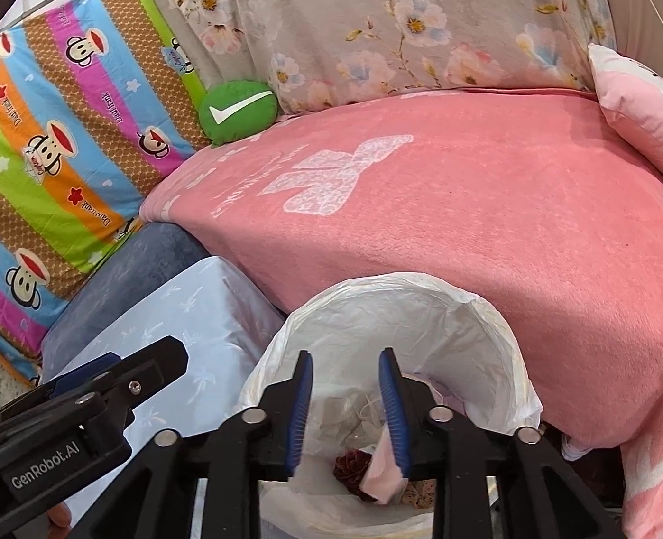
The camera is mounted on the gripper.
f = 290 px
Under 2.5 in from the camera, pixel column 140, row 376? Reply YES or NO. Answer: NO
Under 3.5 in from the camera, pixel column 482, row 466? Reply YES or NO. Answer: YES
Under 1 in from the camera, pixel column 403, row 452? Reply YES or NO. Answer: NO
Under 5 in from the camera, pixel column 246, row 355? Reply YES or NO. Answer: NO
Under 10 in from the camera, pixel column 332, row 157? Reply YES or NO. Answer: NO
Under 30 in from the camera, pixel column 239, row 240? Reply YES or NO. Answer: YES
Find the depth of pixel column 418, row 365. Answer in inches. Answer: 14.5 in
Find the distance between pixel column 239, row 240 and pixel column 140, row 376. Answer in inches. Answer: 17.5 in
